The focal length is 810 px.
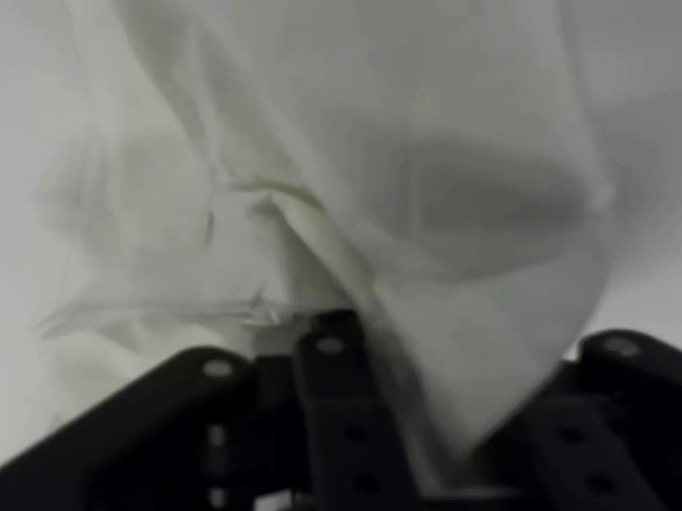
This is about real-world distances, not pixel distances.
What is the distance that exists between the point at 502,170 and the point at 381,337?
0.042 metres

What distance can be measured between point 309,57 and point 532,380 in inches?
2.75

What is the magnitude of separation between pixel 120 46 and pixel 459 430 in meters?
0.098

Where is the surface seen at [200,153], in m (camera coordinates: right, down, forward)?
(-0.029, -0.021, 0.162)

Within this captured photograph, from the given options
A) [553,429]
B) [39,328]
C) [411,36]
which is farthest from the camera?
[39,328]

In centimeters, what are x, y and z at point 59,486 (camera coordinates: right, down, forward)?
(-3.3, 2.7, 9.3)

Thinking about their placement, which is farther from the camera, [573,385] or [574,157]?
[574,157]

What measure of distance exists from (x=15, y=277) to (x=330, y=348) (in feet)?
0.303

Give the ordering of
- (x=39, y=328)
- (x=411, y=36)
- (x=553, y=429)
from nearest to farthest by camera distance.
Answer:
(x=553, y=429) → (x=411, y=36) → (x=39, y=328)

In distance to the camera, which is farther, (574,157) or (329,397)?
(574,157)

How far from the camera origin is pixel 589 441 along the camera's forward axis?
104 millimetres

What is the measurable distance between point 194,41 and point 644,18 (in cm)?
8.0

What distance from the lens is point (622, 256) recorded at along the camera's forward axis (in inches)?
6.56

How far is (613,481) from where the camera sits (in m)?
0.097

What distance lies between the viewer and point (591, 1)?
148 mm

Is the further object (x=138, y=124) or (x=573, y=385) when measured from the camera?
(x=138, y=124)

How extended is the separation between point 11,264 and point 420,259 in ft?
0.311

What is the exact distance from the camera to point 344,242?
160 millimetres

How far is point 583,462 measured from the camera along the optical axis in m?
0.100

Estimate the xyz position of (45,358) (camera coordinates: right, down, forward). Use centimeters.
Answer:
(-7.2, 2.6, 19.1)

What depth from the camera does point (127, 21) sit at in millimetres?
152

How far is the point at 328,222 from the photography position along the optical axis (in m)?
0.160

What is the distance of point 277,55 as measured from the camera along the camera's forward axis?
0.153 meters
